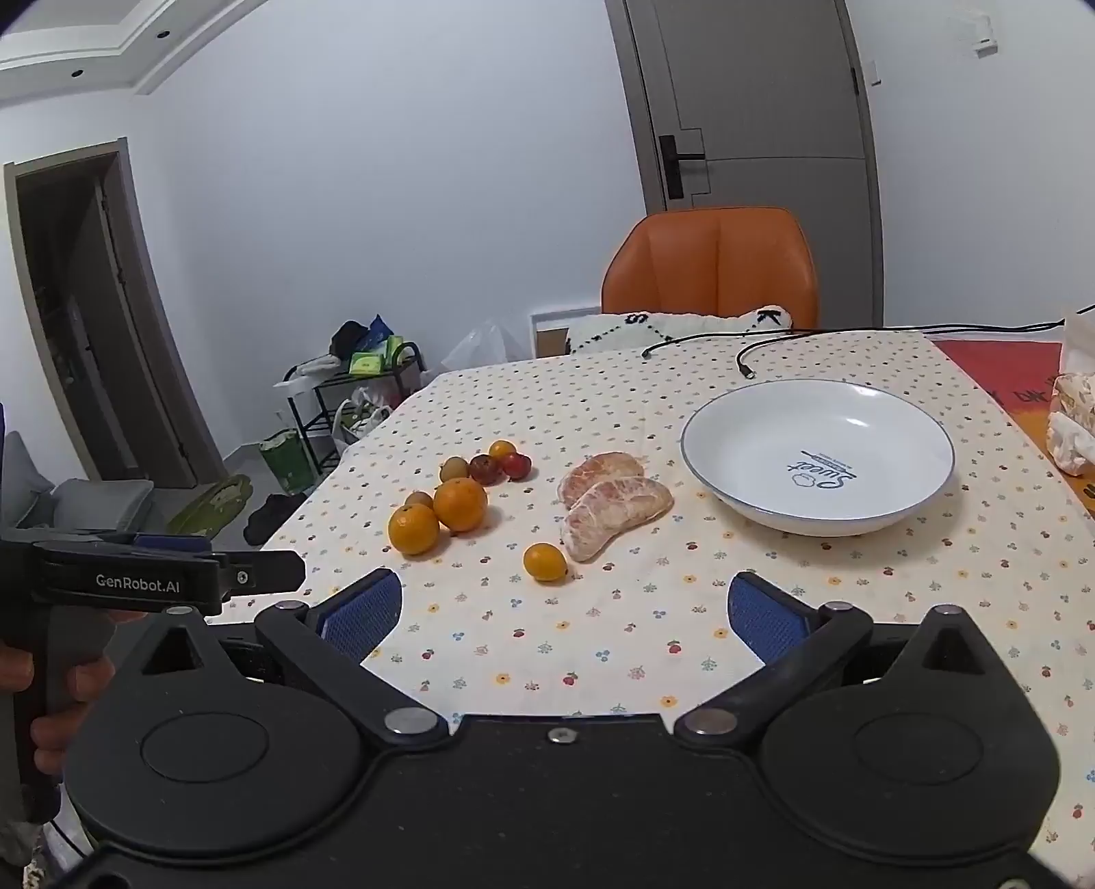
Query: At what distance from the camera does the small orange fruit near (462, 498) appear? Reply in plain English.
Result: I'd say 14.7 in.
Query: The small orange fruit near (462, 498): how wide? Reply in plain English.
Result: I'd say 1.6 in.
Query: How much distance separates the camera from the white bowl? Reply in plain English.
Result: Somewhere near 14.6 in.
